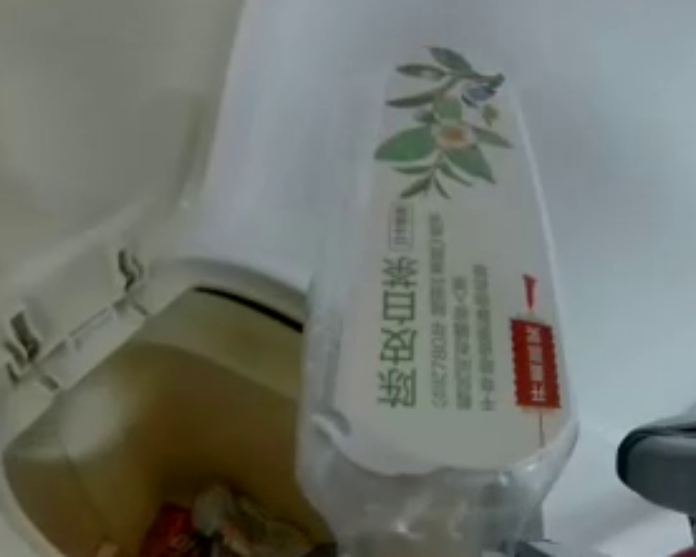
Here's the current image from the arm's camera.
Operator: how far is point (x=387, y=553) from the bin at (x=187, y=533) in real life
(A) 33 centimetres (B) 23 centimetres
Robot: A
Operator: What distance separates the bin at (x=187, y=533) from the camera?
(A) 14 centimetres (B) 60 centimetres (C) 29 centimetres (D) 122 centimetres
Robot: C
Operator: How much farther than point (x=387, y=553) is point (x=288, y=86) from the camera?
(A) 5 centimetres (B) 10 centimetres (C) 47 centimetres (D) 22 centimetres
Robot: D
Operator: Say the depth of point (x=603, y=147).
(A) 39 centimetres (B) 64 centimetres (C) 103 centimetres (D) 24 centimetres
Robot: D
